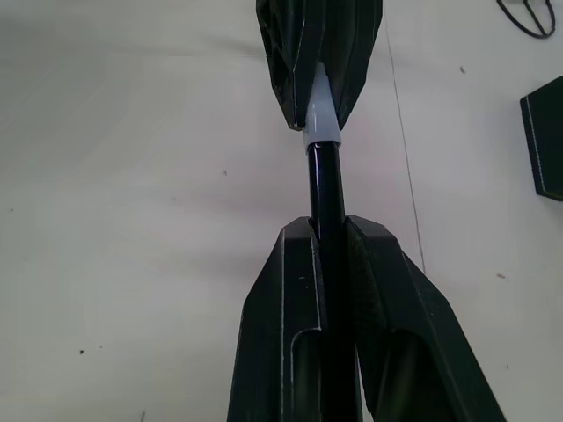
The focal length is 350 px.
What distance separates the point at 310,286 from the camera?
6.5 centimetres

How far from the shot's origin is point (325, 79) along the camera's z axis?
104 millimetres

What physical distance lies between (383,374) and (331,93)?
0.254ft

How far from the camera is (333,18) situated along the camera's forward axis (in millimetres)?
100

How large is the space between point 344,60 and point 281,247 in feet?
0.200

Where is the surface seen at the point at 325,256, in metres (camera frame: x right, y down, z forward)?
(0.012, 0.011, 0.086)

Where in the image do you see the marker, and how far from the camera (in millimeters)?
[327, 198], 93 millimeters

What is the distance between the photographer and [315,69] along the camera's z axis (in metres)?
0.099

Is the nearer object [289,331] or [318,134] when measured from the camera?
[289,331]

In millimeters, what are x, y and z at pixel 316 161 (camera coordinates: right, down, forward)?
(11, -14, 98)

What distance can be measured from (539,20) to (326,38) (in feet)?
1.370

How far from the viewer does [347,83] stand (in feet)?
0.342

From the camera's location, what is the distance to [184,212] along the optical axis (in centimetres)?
19.8

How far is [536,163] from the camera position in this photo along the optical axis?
30.4cm

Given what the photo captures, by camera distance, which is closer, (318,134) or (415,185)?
(318,134)

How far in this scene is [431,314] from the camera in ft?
0.199

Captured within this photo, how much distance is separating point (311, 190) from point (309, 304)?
4.3cm

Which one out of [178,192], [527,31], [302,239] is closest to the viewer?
[302,239]
